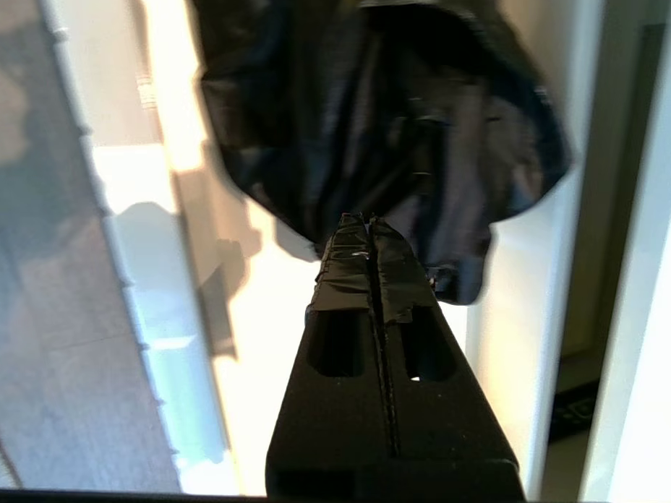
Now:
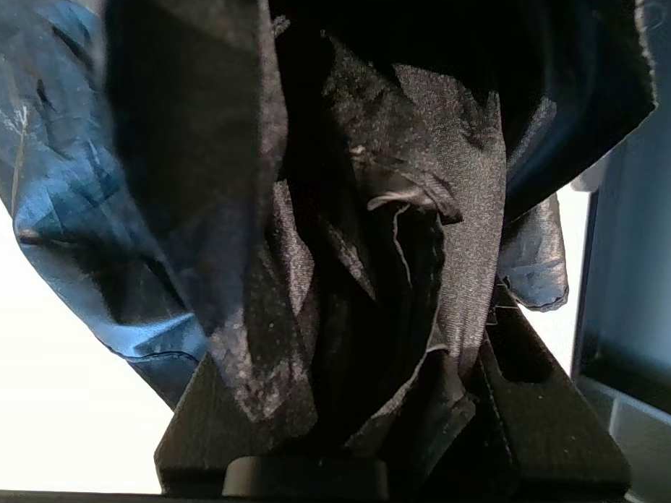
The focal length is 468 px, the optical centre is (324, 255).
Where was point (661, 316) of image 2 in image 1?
out of view
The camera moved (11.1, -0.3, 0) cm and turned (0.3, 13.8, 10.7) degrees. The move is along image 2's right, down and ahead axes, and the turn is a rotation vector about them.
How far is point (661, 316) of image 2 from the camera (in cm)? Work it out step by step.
In image 1: out of view, so can't triangulate
Estimated depth ≈ 46.9 cm
